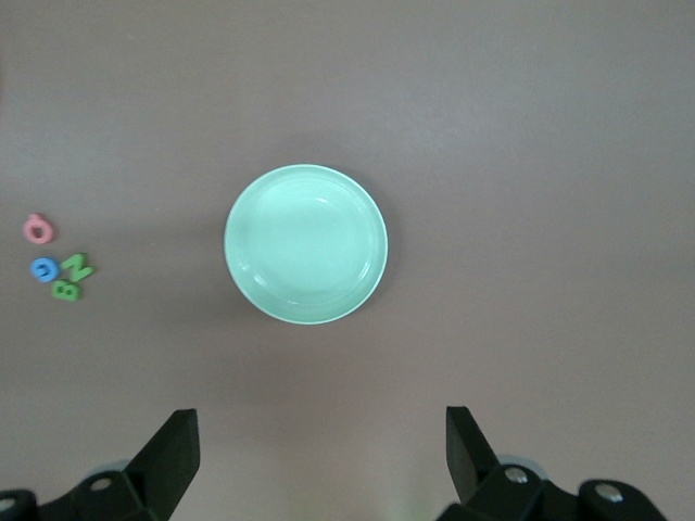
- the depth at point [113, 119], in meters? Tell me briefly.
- The z-distance from the camera to point [113, 119] is 0.507 m.
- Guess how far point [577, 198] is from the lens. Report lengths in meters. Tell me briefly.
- Point [577, 198] lies at roughly 0.511 m from the camera.
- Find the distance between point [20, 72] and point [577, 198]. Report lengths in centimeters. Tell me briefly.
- A straight line from point [20, 72] to point [577, 198] would be 68.9 cm long.
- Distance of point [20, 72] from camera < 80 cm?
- Yes
